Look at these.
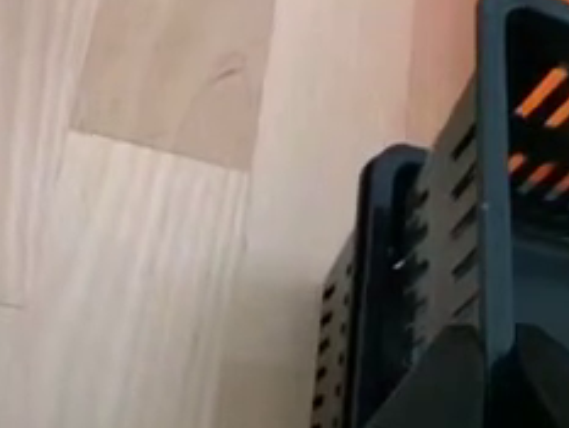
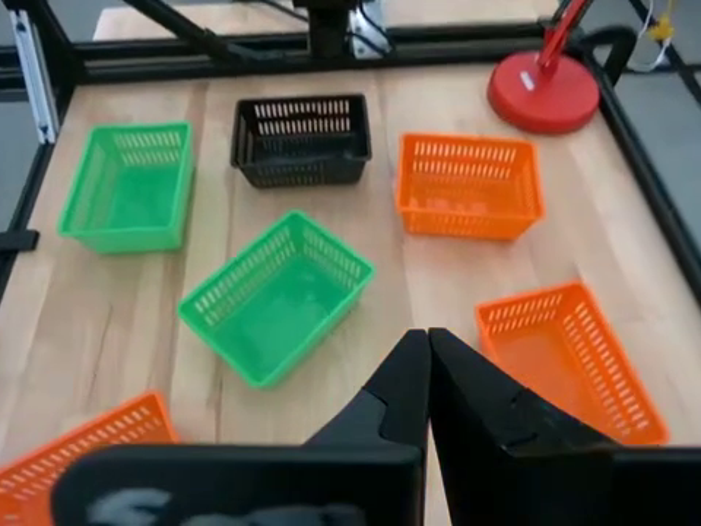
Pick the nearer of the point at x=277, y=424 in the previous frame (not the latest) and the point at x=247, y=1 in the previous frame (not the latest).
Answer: point at x=277, y=424 in the previous frame (not the latest)
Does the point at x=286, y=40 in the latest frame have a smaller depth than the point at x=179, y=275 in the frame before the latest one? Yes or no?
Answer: No
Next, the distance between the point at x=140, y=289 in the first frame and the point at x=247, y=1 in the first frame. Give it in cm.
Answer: 9.1
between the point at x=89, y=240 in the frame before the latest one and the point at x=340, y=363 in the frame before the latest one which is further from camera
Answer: point at x=89, y=240 in the frame before the latest one
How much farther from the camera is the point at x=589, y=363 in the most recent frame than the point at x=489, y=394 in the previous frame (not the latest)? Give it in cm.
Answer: 33.9
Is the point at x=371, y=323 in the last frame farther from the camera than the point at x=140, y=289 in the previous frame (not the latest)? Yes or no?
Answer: Yes
